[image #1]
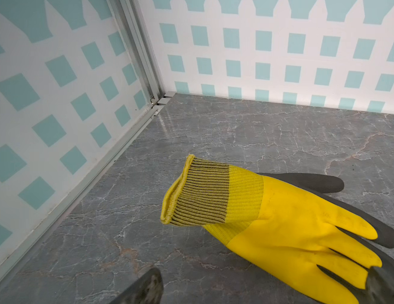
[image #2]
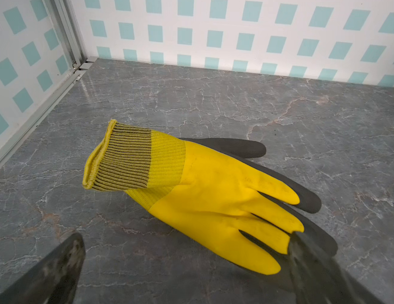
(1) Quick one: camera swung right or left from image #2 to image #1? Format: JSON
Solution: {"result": "left"}
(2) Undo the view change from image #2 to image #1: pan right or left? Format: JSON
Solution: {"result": "right"}
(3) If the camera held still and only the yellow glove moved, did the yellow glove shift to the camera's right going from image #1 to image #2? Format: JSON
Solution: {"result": "no"}
